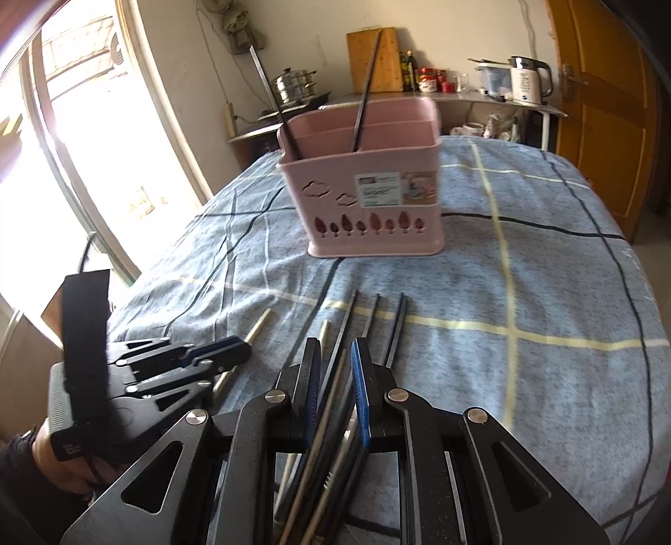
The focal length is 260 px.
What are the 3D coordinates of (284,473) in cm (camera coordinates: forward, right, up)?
(13.6, -3.3, -12.9)

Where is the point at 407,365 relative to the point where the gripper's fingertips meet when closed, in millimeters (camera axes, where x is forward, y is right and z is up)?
(44, 51, -24)

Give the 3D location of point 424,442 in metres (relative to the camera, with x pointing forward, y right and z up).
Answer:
(0.056, 0.024, -0.042)

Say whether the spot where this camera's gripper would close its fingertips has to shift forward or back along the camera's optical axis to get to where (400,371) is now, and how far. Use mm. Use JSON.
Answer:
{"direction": "forward", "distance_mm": 42}

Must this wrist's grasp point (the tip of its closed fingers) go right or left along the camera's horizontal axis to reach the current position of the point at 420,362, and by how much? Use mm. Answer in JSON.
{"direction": "right", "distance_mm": 61}

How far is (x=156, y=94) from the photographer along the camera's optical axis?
86.7 centimetres

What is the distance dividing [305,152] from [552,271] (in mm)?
274

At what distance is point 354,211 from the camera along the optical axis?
0.768ft

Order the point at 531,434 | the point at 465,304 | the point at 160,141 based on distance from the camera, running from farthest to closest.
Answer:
the point at 160,141, the point at 465,304, the point at 531,434

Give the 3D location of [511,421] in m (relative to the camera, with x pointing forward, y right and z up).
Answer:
(0.120, 0.116, -0.091)

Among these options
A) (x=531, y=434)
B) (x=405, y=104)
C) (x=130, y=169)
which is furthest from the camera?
(x=130, y=169)

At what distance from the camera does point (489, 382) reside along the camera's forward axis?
0.14m

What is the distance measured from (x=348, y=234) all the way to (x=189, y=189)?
1480mm

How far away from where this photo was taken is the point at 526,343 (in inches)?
5.96

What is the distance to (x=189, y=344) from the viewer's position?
19.1cm

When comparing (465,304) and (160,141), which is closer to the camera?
(465,304)

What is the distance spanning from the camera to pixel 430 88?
3.384 ft

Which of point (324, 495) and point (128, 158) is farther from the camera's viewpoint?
point (128, 158)

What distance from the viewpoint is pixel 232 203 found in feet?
1.50

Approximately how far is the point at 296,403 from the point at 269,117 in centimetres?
152.3

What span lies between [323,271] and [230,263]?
0.440ft

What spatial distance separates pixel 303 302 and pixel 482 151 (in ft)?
1.41

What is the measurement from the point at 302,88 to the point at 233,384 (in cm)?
150.9

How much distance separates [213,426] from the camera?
0.07 m

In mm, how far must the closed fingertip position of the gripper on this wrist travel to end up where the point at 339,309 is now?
94

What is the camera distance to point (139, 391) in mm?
116
